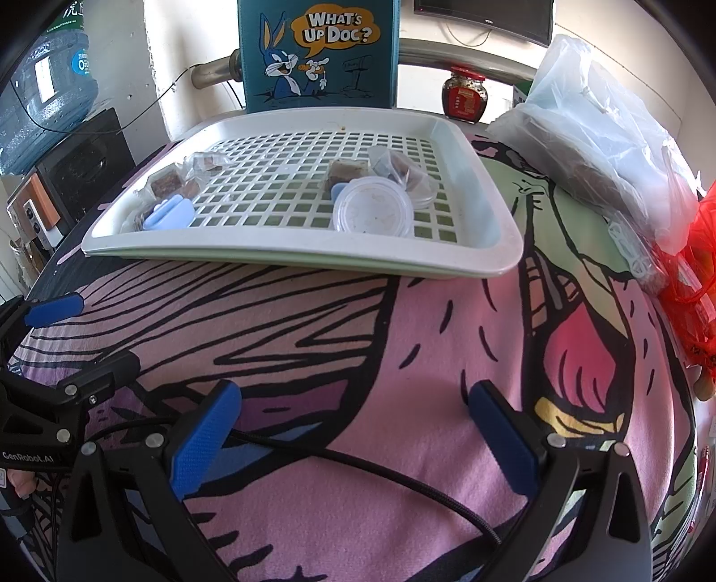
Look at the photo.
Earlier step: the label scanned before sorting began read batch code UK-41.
<question>Along the viewing direction, how far away is pixel column 488, row 145 (mm)?</question>
<answer>Looks like 291 mm.</answer>
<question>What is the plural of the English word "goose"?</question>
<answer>Geese</answer>
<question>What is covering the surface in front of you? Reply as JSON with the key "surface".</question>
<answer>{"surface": "a colourful cloth with a cartoon-style print and black outlines"}</answer>
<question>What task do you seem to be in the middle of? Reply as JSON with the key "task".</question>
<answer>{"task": "picking up or sorting small items in a basket"}</answer>
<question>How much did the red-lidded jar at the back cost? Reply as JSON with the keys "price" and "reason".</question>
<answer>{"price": null, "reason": "a photo can't show what the jar cost"}</answer>
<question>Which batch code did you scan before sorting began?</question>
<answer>UK-41</answer>
